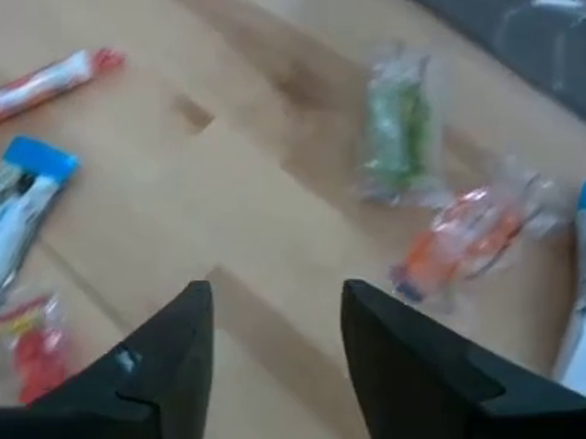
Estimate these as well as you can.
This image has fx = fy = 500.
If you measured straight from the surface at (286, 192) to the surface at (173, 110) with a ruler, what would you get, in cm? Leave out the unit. 6.1
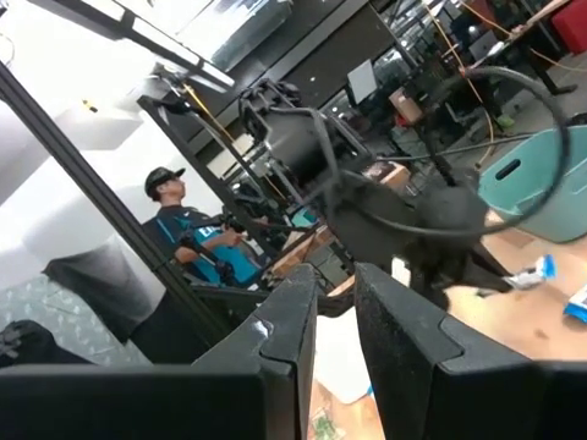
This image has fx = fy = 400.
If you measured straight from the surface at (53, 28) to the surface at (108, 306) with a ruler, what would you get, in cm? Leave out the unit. 226.4
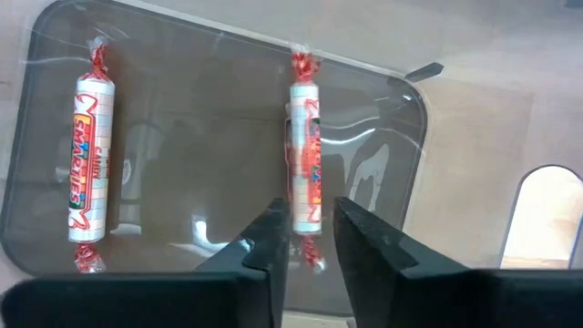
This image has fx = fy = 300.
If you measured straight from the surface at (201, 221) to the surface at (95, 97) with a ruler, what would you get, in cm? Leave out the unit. 6.5
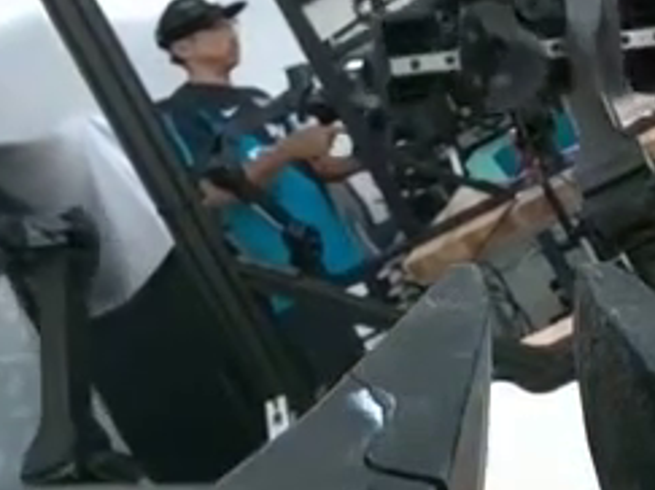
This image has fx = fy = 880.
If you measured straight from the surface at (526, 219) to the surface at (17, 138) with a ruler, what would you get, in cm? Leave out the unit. 247.7
